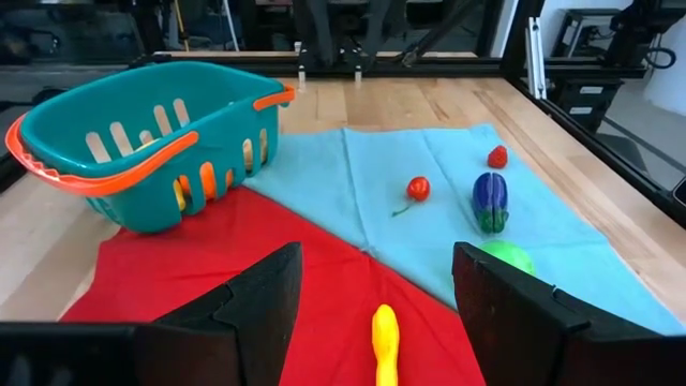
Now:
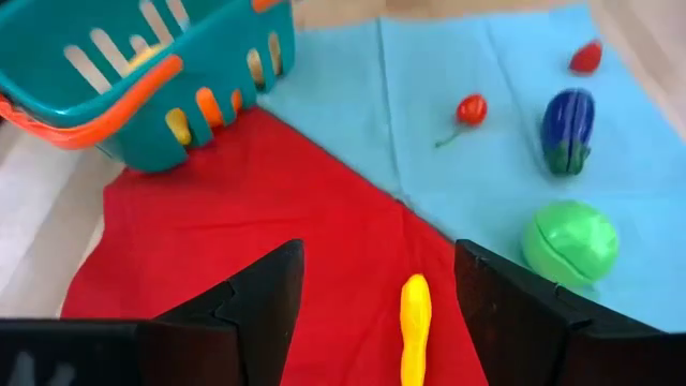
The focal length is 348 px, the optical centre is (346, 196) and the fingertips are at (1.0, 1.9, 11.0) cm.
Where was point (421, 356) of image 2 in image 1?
[394, 372]
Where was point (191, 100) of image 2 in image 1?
[196, 171]
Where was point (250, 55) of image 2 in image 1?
[245, 143]
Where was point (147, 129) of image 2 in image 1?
[158, 189]
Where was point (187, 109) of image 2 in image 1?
[191, 178]
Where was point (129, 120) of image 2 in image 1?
[148, 177]
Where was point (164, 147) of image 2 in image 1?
[165, 208]
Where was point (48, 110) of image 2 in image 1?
[74, 164]
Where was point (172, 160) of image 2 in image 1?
[168, 221]
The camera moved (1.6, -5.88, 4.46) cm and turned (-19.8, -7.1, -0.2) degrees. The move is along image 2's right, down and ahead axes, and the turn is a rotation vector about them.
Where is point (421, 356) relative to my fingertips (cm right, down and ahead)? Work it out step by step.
Same point in image 1: (394, 372)
Lens distortion: small
Without the rotation = (394, 372) rotated by (19.8, 7.1, 0.2) degrees = (432, 241)
Disparity in y = 241 - 356 = -115 px
Pixels from centre = 241 - 196 = 45 px
Depth = (focal length * move down - pixels from centre * move ahead) / disparity = (348 * (-5.88) - 45 * 4.46) / (-115) = (-2046.24 - 200.7) / (-115) = -2246.94 / (-115) = 19.5 cm
Right of the camera = (x - centre x) * depth / focal length = (421 - 346) * 19.5 / 348 = 4.2 cm
Down from the camera = (y - centre y) * depth / focal length = (356 - 196) * 19.5 / 348 = 9.0 cm
Offset = (right, down, depth) - fingertips = (4.2, 9.0, 19.5) - (1.0, 1.9, 11.0) = (3.2, 7.1, 8.5) cm
Is that point where the fingertips would close? no
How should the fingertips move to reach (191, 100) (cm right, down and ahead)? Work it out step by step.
Same point in image 1: (196, 171)
Lens distortion: small
Without the rotation = (196, 171) rotated by (19.8, 7.1, 0.2) degrees = (235, 45)
Disparity in y = 45 - 100 = -55 px
Pixels from centre = 45 - 196 = -151 px
Depth = (focal length * move down - pixels from centre * move ahead) / disparity = (348 * (-5.88) - (-151) * 4.46) / (-55) = (-2046.24 - (-673.46)) / (-55) = -1372.78 / (-55) = 25.0 cm
Right of the camera = (x - centre x) * depth / focal length = (191 - 346) * 25.0 / 348 = -11.1 cm
Down from the camera = (y - centre y) * depth / focal length = (100 - 196) * 25.0 / 348 = -6.9 cm
Offset = (right, down, depth) - fingertips = (-11.1, -6.9, 25.0) - (1.0, 1.9, 11.0) = (-12.1, -8.8, 14.0) cm
Is that point where the fingertips would close? no
